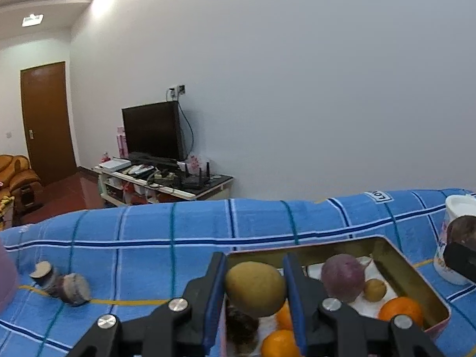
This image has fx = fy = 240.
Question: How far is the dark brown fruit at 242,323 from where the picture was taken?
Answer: 18.5 cm.

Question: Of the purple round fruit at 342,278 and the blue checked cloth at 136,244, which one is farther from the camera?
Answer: The blue checked cloth.

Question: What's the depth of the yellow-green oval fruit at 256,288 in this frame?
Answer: 9.8 cm.

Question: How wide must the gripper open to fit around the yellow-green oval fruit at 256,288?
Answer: 2.7 cm.

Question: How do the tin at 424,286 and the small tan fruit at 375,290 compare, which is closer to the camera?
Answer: The tin.

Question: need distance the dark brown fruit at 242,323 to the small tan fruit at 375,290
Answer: 14.7 cm.

